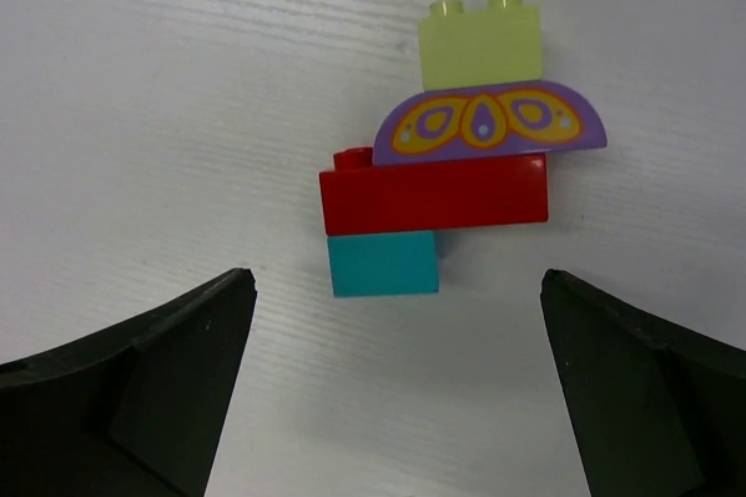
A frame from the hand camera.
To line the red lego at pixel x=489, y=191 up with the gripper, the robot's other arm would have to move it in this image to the left.
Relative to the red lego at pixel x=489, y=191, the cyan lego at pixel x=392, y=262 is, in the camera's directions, 27 mm to the left, 20 mm down and 8 mm forward.
